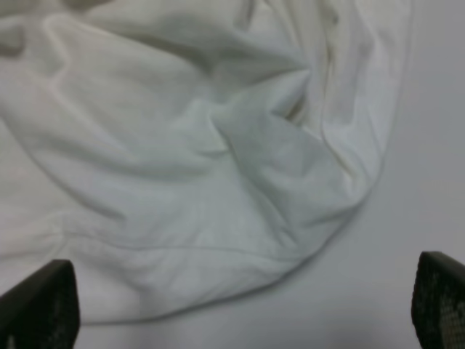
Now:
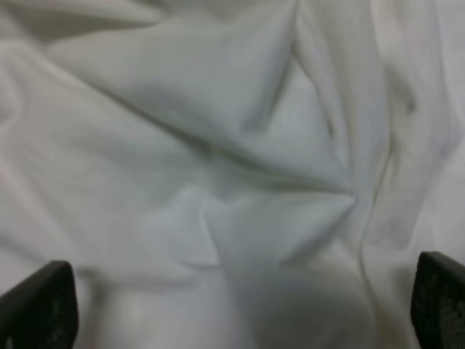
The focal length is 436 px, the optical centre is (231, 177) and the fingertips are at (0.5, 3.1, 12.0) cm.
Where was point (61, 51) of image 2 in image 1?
[96, 14]
